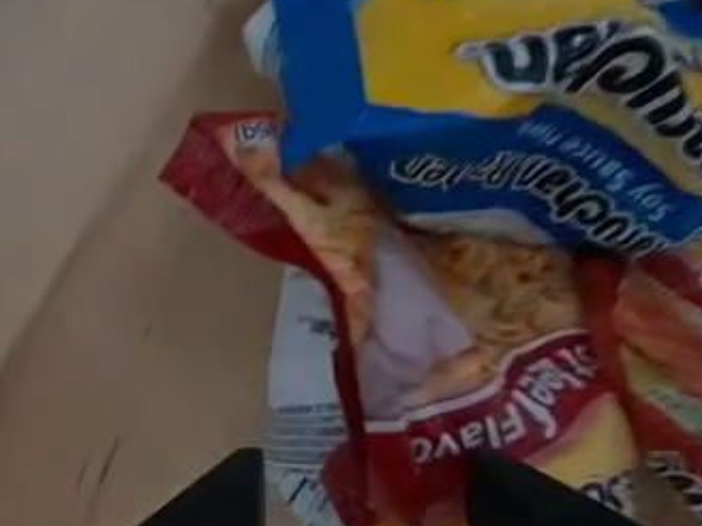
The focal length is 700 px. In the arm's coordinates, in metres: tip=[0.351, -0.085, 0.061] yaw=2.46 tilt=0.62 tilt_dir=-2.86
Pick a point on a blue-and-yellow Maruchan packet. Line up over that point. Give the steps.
Blue-and-yellow Maruchan packet: pixel (527, 97)
Where the gripper would land: (375, 482)
Error right in the image ~ 0.020 m
Error up in the image ~ 0.061 m
Image right, in the arm's axes = (cos(yaw), sin(yaw)) = (cos(2.46), sin(2.46)) = (-0.777, 0.630)
Image up, in the arm's axes = (-sin(yaw), cos(yaw)) = (-0.630, -0.777)
Move = error right * image right + error up * image up = 0.020 * (-0.777, 0.630) + 0.061 * (-0.630, -0.777) = (-0.054, -0.035) m
New position = tip + move = (0.351, -0.085) + (-0.054, -0.035) = (0.297, -0.120) m
Distance to move = sqrt((-0.054)**2 + (-0.035)**2) = 0.064 m
Lined up to begin with (within 0.02 m)? 0.064 >= 0.02, so no
